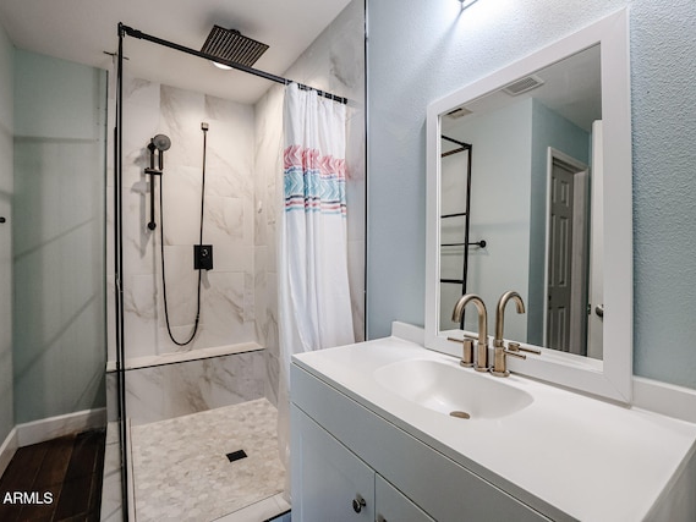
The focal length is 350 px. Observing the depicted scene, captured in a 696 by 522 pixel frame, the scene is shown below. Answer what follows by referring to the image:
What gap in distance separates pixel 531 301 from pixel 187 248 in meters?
2.35

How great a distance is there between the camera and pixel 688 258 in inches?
28.5

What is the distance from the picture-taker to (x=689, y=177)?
72 cm

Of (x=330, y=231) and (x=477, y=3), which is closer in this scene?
(x=477, y=3)

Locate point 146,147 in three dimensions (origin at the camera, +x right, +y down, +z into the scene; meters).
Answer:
(-1.39, -0.79, 2.46)

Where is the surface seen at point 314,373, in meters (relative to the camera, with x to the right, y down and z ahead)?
(-0.10, 0.34, 1.06)

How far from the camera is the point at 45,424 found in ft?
7.31

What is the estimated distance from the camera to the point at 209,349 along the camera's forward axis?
2.67m

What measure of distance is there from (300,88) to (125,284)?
177cm

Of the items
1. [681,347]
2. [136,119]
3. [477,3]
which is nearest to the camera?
[681,347]

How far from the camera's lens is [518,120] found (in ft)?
3.53

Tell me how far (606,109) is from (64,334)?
9.78ft

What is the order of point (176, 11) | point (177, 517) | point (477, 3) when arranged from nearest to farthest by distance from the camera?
point (477, 3) → point (177, 517) → point (176, 11)

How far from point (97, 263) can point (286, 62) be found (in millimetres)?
1823

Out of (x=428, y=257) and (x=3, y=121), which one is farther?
(x=3, y=121)

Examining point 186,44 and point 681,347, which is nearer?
point 681,347

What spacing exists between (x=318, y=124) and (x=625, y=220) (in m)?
1.33

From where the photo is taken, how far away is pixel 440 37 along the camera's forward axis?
4.15ft

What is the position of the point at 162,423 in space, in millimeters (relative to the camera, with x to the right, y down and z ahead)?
(-1172, 1028, 2241)

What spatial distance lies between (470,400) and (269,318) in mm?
1804

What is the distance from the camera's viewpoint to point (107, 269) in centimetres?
233

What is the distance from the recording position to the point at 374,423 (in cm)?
80

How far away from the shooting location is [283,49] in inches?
82.1
